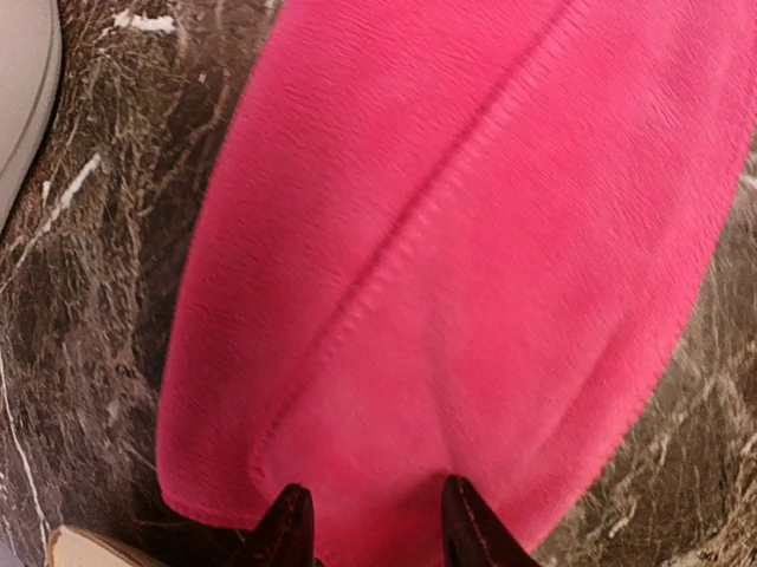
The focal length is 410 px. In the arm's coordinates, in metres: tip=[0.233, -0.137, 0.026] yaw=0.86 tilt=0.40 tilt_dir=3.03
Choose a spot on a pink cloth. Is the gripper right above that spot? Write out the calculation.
Pink cloth: at (466, 209)
Spot straight below the gripper: (382, 489)
Gap right in the image ~ 0.020 m
Gap up in the image ~ 0.070 m
Image right, in the arm's axes = (cos(yaw), sin(yaw)) = (cos(0.86), sin(0.86)) = (0.652, 0.758)
Image up, in the arm's axes = (-sin(yaw), cos(yaw)) = (-0.758, 0.652)
Move = gap right * image right + gap up * image up = 0.020 * (0.652, 0.758) + 0.070 * (-0.758, 0.652) = (-0.040, 0.061) m
New position = tip + move = (0.233, -0.137) + (-0.040, 0.061) = (0.193, -0.076) m
Length of the move = sqrt((-0.040)**2 + 0.061**2) = 0.073 m
Lined up (within 0.02 m)? 0.073 >= 0.02, so no
